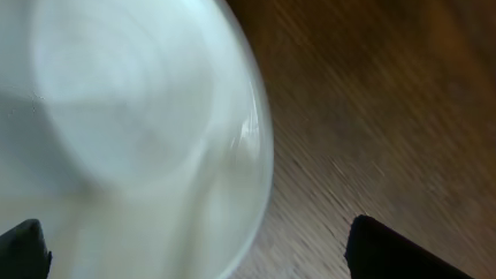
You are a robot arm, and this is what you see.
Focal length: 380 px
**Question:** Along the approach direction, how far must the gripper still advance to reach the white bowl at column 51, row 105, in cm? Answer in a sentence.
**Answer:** The axial distance from the jaws to the white bowl at column 51, row 105 is 4.9 centimeters.

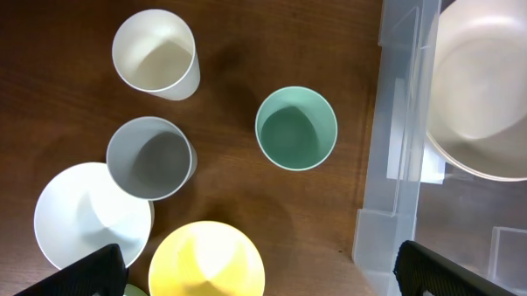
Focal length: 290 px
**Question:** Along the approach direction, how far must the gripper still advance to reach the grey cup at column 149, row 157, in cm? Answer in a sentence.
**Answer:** The axial distance from the jaws to the grey cup at column 149, row 157 is 22.6 centimeters.

